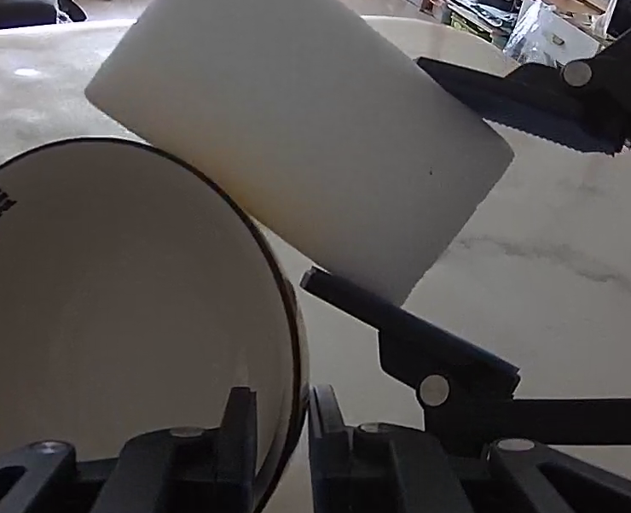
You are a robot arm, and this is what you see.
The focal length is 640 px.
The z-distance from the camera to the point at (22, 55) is 408 millimeters.
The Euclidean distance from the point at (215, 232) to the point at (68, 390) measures 64 millimeters.
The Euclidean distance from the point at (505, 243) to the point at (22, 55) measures 350 millimeters.
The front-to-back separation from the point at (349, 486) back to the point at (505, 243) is 239 millimeters.
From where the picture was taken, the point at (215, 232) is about 150 millimeters away.
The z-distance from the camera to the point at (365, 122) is 161 millimeters.
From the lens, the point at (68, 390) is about 165 millimeters away.
